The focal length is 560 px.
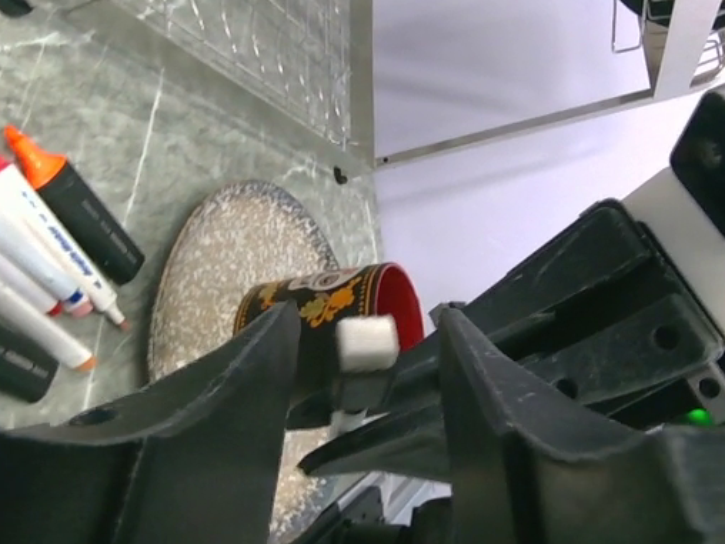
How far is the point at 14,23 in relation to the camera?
0.959ft

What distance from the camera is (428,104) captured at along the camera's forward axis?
2.544 ft

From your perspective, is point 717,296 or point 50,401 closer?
point 717,296

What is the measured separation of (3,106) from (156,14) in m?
0.153

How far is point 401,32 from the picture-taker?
791mm

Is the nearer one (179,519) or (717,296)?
(179,519)

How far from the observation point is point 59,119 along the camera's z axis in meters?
0.309

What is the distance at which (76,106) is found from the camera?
1.053ft

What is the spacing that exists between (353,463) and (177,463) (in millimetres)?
104

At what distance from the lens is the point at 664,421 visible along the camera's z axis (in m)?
0.182

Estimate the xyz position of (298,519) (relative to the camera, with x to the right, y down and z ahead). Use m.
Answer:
(-0.049, 0.191, 0.441)

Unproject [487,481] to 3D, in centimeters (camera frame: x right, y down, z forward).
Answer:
(1.8, 3.0, 8.0)

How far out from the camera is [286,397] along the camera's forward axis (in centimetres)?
13.6

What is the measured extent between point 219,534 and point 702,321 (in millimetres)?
142

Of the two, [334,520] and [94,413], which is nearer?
[94,413]

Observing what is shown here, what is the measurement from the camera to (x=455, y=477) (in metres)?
0.117

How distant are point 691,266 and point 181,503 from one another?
0.162 m

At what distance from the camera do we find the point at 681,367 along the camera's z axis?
0.152 metres

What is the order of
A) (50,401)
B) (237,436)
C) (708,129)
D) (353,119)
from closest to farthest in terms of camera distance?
(237,436) < (708,129) < (50,401) < (353,119)

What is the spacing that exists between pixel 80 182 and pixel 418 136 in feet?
1.815

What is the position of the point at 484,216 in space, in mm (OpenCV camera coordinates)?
(165, -75, 747)

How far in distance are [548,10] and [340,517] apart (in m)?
0.657

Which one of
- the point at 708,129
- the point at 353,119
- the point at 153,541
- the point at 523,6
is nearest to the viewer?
the point at 153,541
